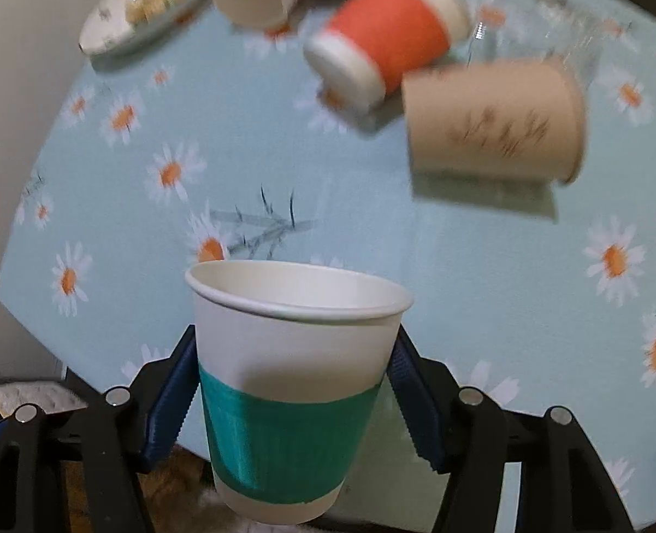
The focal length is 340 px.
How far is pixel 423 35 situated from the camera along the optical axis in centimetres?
14.9

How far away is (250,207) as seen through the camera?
0.200 m

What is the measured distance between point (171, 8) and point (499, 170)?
1.062 feet

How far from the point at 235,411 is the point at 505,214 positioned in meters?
0.167

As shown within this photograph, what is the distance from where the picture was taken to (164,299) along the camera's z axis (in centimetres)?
20.1

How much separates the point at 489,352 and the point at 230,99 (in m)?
0.241

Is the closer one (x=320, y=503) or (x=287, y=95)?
(x=320, y=503)

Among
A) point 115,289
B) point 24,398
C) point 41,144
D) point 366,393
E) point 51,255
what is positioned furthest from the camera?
point 41,144

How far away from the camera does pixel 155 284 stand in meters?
0.204

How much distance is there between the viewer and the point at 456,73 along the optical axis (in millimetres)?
133

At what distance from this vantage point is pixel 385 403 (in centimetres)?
16.4

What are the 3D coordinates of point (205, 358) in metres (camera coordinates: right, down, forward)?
(-0.034, 0.027, 0.088)

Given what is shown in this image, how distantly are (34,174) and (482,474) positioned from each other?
45.7 centimetres

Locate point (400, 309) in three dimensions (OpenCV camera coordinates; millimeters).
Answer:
(19, 12, 89)

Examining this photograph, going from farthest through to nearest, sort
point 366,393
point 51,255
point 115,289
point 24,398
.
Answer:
point 24,398 → point 51,255 → point 115,289 → point 366,393

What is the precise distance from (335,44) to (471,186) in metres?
0.109

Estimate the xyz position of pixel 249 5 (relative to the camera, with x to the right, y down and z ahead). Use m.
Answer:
(-0.057, -0.211, 0.206)

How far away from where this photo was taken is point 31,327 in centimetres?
22.6

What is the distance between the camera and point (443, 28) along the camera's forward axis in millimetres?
149

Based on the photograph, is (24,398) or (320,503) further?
(24,398)

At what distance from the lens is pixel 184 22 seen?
10.29 inches

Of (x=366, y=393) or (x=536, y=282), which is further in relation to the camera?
(x=536, y=282)

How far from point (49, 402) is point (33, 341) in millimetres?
205
